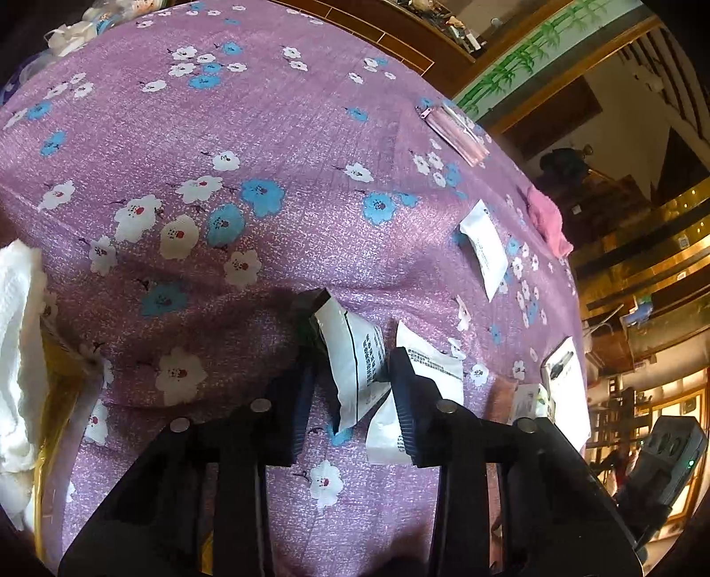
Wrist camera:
Please tell me the depth of the spot at pixel column 296, row 404 as seen from the camera.
A) 3.8 centimetres B) 1.8 centimetres C) 7.9 centimetres D) 16.5 centimetres

C)

The spot at pixel column 463, row 224 or the spot at pixel column 562, row 405: which one is farther away from the camera?
A) the spot at pixel column 562, row 405 B) the spot at pixel column 463, row 224

A)

What's the as-the-crow-flies distance from the spot at pixel column 562, row 405 to the spot at pixel column 557, row 351?
A) 7.5 centimetres B) 3.3 centimetres C) 5.0 centimetres

A)

Can you measure the spot at pixel column 497, row 314 to the spot at pixel column 297, row 251?
A) 12.1 centimetres B) 19.1 centimetres C) 30.2 centimetres

B)

Let me check the distance from the spot at pixel column 565, row 292 to the spot at pixel column 296, row 404.
A) 49.3 centimetres B) 33.1 centimetres

A)

What depth does the camera see the spot at pixel column 565, row 292 at?
A) 17.5 centimetres B) 8.2 centimetres C) 80.3 centimetres D) 37.5 centimetres

D)

